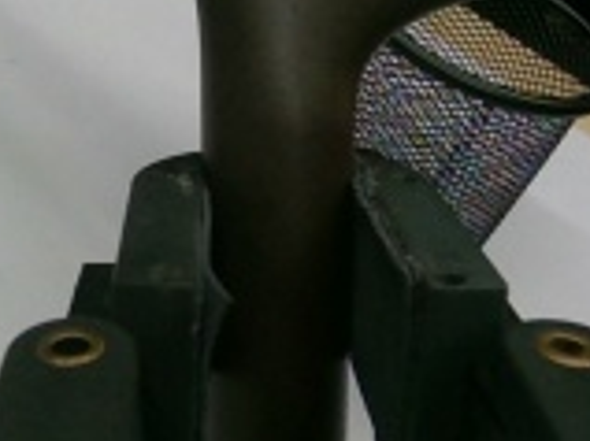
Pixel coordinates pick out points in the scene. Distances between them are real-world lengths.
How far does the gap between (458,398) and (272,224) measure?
24mm

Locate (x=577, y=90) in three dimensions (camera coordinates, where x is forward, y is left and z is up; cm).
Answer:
(26.6, -8.9, 4.2)

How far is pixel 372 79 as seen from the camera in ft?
0.801

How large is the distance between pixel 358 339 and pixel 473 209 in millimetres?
188

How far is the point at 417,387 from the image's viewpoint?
7.1 centimetres

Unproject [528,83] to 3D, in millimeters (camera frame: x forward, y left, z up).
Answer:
(278, -77, 46)

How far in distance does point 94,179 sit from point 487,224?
0.138 m

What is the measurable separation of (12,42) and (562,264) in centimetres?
24.7

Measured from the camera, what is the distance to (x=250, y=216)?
3.26 inches

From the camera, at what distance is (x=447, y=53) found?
0.960 ft

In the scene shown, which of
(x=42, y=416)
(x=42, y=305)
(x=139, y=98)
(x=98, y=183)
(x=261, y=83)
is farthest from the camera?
(x=139, y=98)

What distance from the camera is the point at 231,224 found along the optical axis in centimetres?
8.4

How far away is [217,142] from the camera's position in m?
0.083

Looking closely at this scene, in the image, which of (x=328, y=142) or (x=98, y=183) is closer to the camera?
(x=328, y=142)

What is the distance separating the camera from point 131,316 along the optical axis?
2.60 inches

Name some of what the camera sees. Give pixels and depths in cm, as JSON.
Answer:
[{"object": "spatula", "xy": [295, 64], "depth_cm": 8.0}]

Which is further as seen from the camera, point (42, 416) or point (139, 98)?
point (139, 98)

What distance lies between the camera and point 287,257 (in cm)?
8.4
